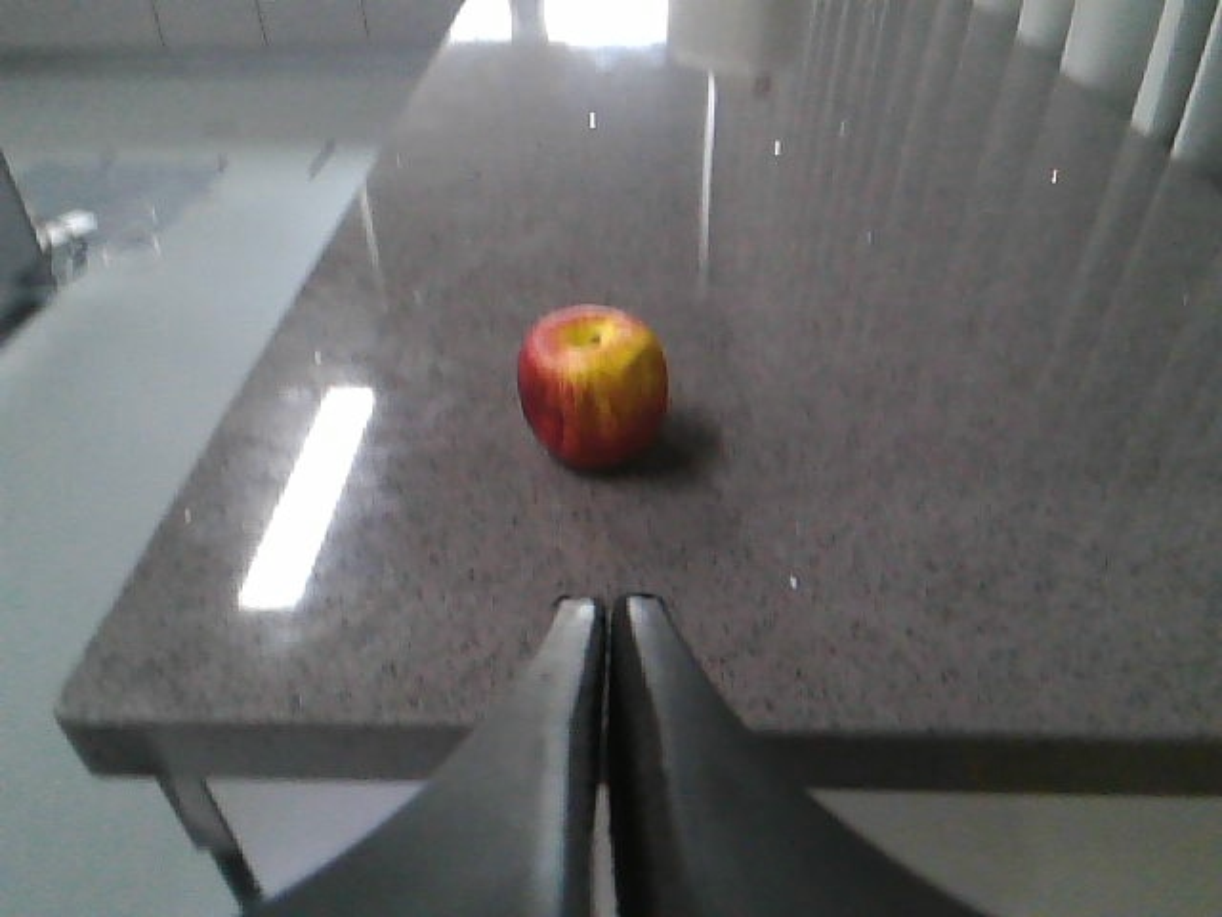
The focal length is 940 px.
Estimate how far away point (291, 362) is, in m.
0.55
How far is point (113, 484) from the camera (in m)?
1.79
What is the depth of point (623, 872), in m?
0.08
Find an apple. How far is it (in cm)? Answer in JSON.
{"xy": [592, 362], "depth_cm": 42.9}
